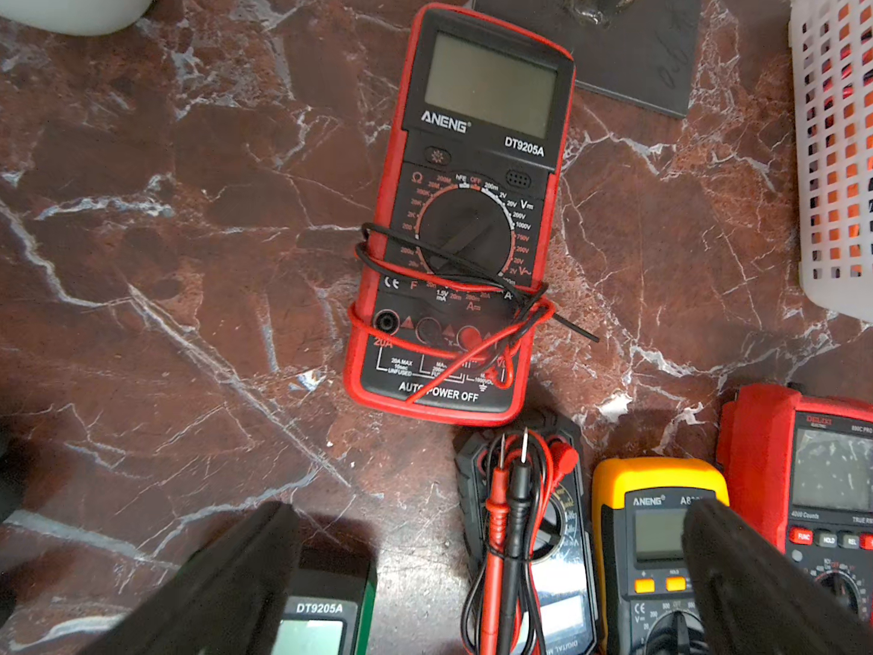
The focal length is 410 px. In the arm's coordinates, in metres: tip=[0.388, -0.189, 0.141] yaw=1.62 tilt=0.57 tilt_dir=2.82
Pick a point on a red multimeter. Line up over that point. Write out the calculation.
Red multimeter: pixel (463, 214)
Going straight down, the gripper lands at: (442, 421)
Offset right in the image ≈ 0.009 m
Offset up in the image ≈ 0.090 m
Image right, in the arm's axes = (cos(yaw), sin(yaw)) = (cos(1.62), sin(1.62)) = (-0.049, 0.999)
Image up, in the arm's axes = (-sin(yaw), cos(yaw)) = (-0.999, -0.049)
Move = offset right · image right + offset up · image up = 0.009 · (-0.049, 0.999) + 0.090 · (-0.999, -0.049) = (-0.090, 0.005) m
Target = tip + move = (0.388, -0.189) + (-0.090, 0.005) = (0.298, -0.184) m
Distance to move = √((-0.090)² + 0.005²) = 0.090 m
Already lined up (within 0.02 m)? 0.090 ≥ 0.02, so no
